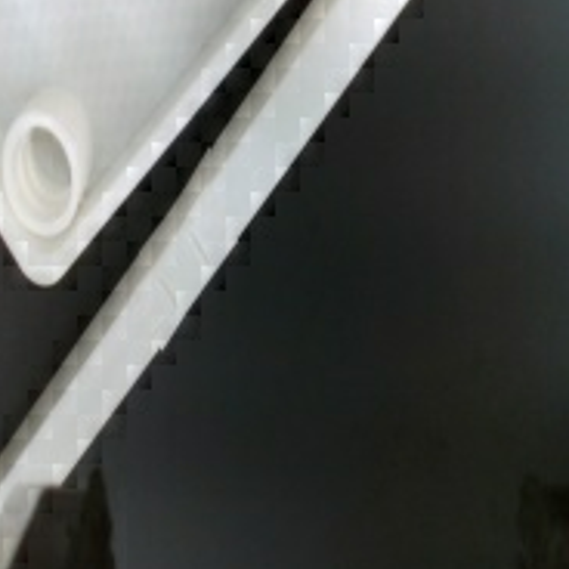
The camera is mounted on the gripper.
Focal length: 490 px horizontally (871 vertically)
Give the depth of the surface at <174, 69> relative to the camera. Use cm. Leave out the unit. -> 23.4
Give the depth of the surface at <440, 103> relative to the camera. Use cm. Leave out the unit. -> 25.6
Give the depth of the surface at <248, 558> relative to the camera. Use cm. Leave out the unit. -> 32.6
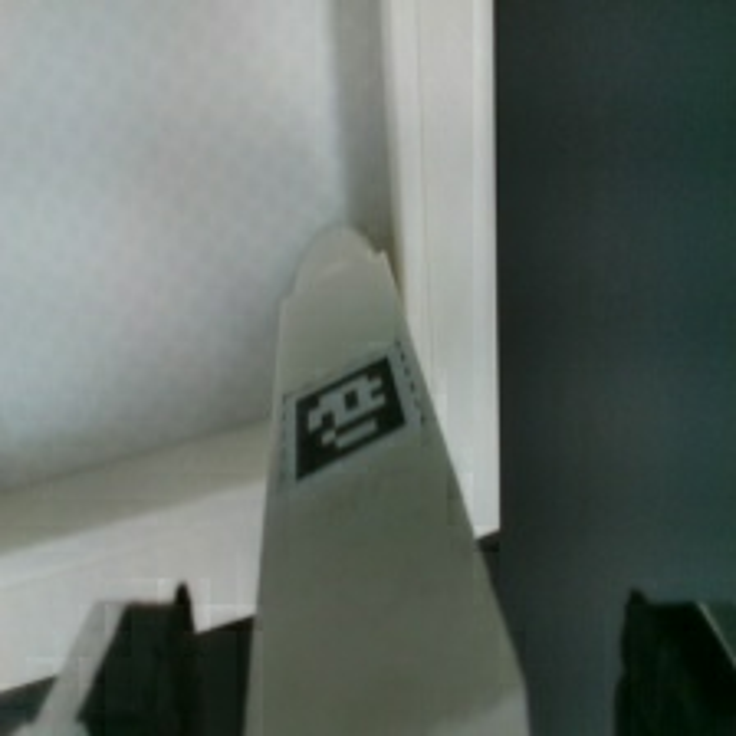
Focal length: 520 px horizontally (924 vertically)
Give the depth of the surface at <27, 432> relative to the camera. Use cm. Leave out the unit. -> 17.6
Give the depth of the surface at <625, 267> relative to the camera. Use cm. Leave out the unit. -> 19.1
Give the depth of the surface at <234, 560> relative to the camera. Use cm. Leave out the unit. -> 16.8
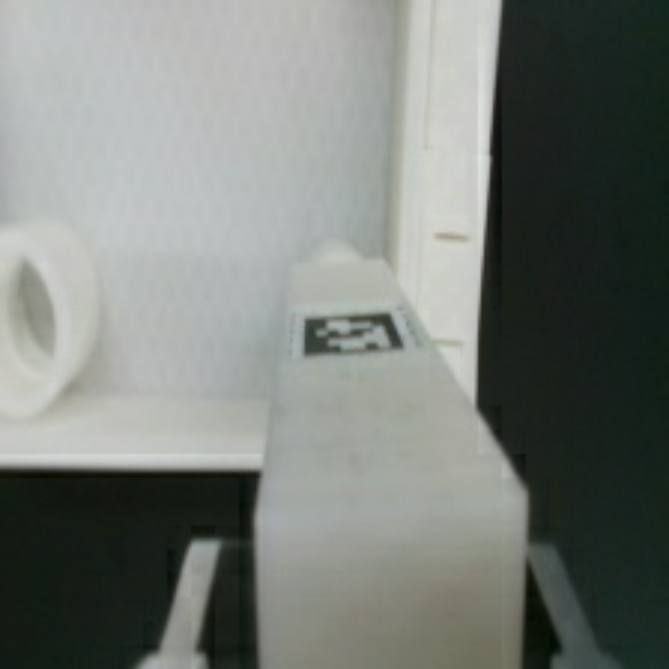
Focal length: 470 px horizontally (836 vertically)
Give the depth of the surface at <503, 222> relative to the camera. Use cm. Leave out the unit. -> 18.2
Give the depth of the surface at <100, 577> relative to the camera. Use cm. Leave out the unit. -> 18.8
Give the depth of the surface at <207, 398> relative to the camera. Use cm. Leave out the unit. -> 18.0
